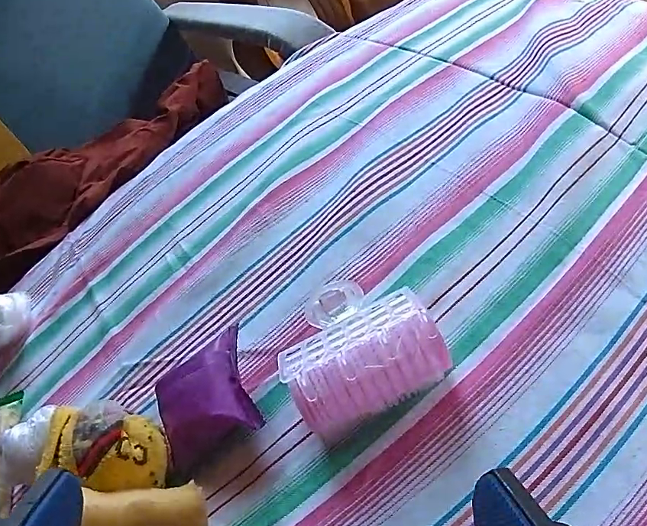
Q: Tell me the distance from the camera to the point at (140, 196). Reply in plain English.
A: Roughly 37.5 cm from the viewpoint.
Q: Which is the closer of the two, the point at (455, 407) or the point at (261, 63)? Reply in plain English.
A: The point at (455, 407), I think.
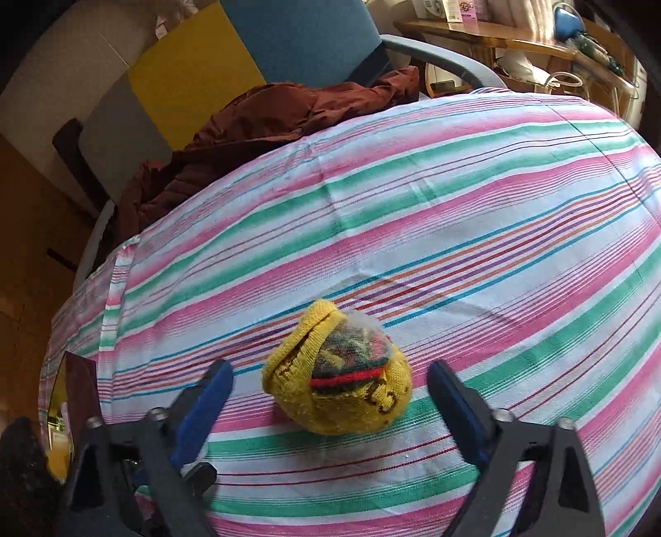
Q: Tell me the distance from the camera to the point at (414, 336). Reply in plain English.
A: Roughly 13.4 cm from the viewpoint.
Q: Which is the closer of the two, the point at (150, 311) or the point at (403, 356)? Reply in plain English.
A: The point at (403, 356), I think.
